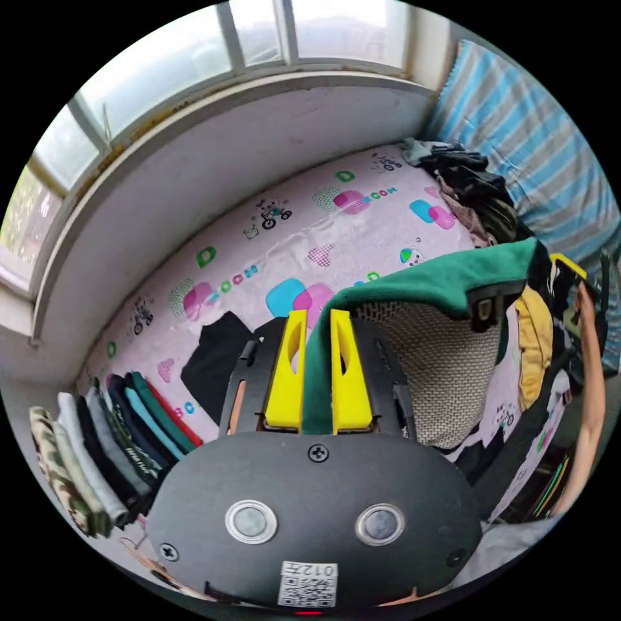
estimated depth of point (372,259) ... 54.4 centimeters
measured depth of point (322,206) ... 60.1 centimeters
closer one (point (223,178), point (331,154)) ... Point (223,178)
